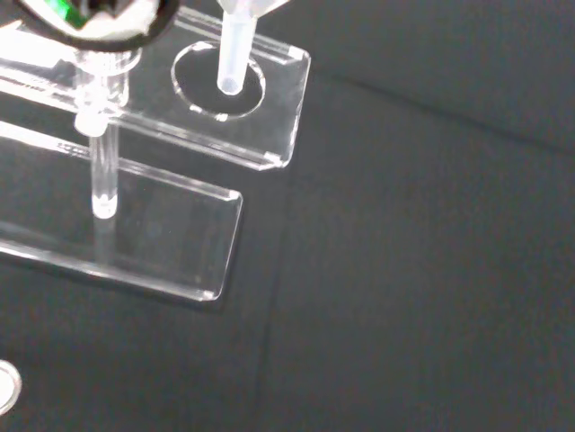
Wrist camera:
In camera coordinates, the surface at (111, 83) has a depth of 25.4cm.
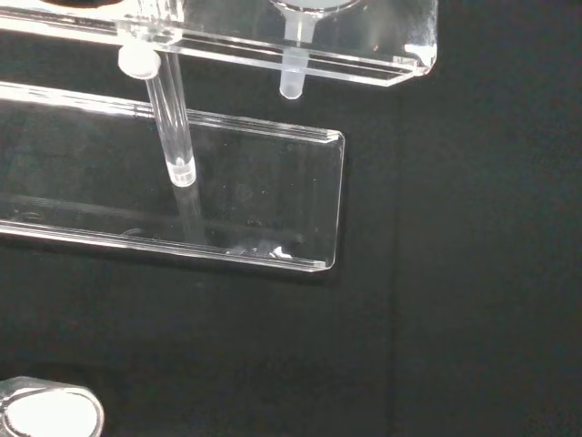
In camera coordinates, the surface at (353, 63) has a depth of 17.1cm.
